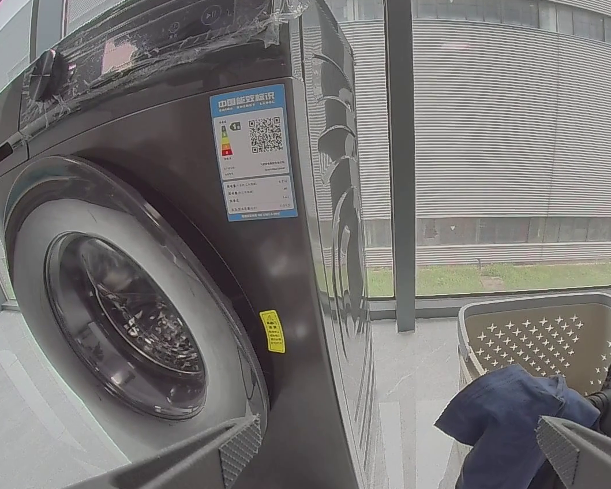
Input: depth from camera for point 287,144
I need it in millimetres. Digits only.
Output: 244
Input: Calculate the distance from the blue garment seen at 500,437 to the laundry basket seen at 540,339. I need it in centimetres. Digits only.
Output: 34.4
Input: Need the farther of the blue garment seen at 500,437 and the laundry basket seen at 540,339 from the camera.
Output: laundry basket
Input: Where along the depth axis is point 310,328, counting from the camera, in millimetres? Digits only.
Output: 304
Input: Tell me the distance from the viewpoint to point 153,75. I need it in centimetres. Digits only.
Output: 24.6
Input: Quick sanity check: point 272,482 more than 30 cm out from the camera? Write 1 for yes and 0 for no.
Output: 1
